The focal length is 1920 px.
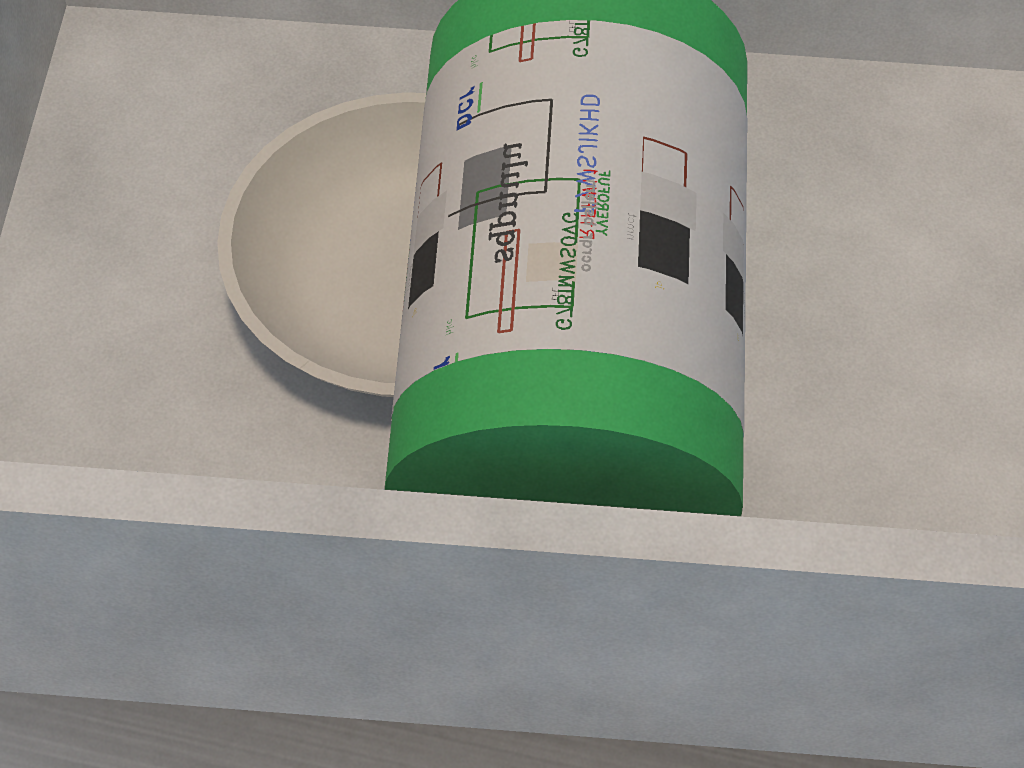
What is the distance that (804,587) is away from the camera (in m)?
0.331

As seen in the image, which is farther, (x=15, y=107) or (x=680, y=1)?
(x=15, y=107)

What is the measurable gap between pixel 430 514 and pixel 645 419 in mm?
41

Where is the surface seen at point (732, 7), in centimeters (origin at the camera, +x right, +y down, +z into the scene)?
(5.5, -9.4, 48.0)

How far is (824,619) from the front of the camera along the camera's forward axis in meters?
0.340

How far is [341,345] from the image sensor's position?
433 mm

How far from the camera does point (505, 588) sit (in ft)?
1.113

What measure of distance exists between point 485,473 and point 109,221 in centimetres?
15.0

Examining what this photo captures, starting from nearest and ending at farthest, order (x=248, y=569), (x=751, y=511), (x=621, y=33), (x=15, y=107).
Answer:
1. (x=248, y=569)
2. (x=621, y=33)
3. (x=751, y=511)
4. (x=15, y=107)

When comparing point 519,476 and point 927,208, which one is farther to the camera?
point 927,208

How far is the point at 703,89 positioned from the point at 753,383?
8.4 centimetres

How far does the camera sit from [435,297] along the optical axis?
357mm

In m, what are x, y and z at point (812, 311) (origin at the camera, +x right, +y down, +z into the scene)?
(0.070, -0.017, 0.446)

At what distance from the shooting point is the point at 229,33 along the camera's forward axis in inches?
19.38

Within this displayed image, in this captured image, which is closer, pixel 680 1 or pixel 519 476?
pixel 519 476

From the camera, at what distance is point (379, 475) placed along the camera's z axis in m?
0.419

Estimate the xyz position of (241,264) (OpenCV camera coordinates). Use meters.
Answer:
(-0.061, -0.027, 0.430)

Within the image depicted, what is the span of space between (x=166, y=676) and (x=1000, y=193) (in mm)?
231

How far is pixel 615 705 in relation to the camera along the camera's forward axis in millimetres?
376

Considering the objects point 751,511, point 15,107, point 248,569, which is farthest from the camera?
point 15,107

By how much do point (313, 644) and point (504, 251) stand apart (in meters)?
0.083

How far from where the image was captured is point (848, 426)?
0.429 m

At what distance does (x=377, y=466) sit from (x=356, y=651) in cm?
6.5
